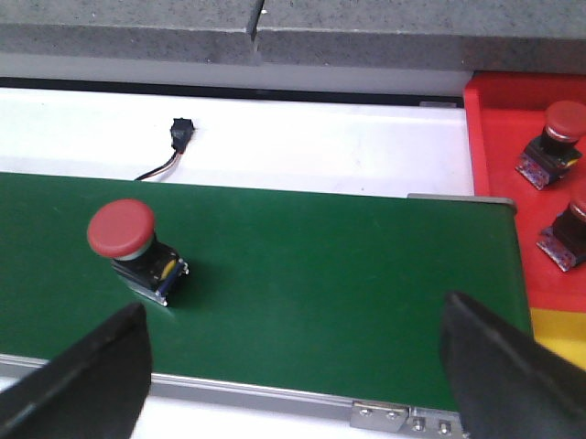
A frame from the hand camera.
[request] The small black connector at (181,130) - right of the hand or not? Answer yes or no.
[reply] no
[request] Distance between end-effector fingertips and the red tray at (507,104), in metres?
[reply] 0.435 metres from the fingertips.
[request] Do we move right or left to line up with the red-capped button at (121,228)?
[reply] I'd say left.
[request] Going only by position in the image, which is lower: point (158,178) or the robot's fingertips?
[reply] The robot's fingertips are lower in the image.
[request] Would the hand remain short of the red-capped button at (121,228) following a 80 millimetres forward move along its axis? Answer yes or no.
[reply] yes
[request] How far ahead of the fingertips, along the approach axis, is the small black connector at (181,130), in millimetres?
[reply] 382 millimetres or so.
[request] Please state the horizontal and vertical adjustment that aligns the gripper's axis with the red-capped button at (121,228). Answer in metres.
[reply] It's 0.097 metres left and 0.027 metres down.
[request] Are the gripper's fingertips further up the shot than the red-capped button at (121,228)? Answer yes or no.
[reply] No.
